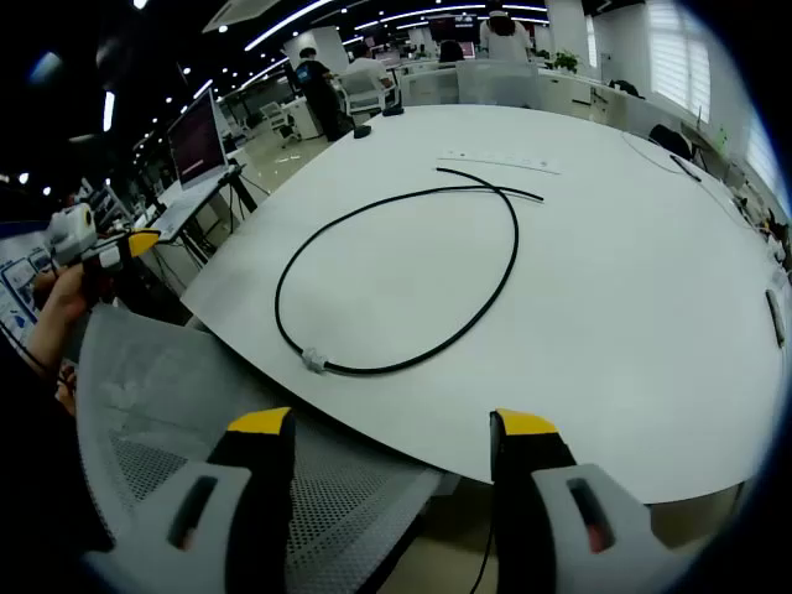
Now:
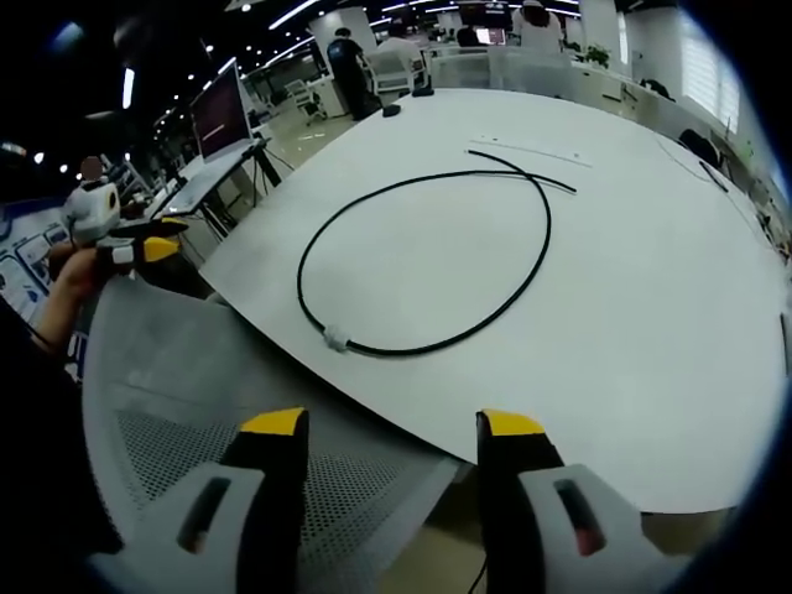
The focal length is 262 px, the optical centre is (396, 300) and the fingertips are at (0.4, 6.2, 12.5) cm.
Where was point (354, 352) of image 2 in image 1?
[332, 372]
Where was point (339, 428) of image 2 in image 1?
[321, 448]
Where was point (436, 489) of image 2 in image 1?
[417, 500]
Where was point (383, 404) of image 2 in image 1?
[364, 421]
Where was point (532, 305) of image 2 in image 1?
[506, 312]
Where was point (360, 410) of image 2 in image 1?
[342, 429]
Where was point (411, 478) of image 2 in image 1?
[392, 490]
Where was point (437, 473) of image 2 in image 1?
[418, 485]
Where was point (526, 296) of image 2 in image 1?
[499, 304]
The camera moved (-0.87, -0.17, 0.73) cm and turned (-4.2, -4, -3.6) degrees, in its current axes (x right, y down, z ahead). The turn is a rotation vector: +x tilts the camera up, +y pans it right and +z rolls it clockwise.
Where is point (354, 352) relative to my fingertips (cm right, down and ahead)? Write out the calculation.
Match in image 1: (332, 372)
Lens distortion: small
Corrected for the turn = (332, 372) rotated by (4.2, 4, 3.6) degrees = (348, 347)
Shift in x = 348 − 354 = -6 px, too small to triangulate
Depth by eye ≈ 29.2 cm
Right of the camera ≈ -4.8 cm
Down from the camera ≈ 5.9 cm
From the fingertips = (right, down, depth) − fingertips = (-4.8, 5.9, 29.2) − (0.4, 6.2, 12.5) = (-5.2, -0.3, 16.7) cm
Would the fingertips close on that exact spot? no
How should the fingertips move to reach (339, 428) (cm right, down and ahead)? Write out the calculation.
Match in image 1: (321, 448)
Lens distortion: too large to triangulate
Depth by eye ≈ 24.1 cm
Right of the camera ≈ -5.8 cm
Down from the camera ≈ 13.1 cm
From the fingertips = (right, down, depth) − fingertips = (-5.8, 13.1, 24.1) − (0.4, 6.2, 12.5) = (-6.2, 6.9, 11.6) cm
Would the fingertips close on that exact spot? no
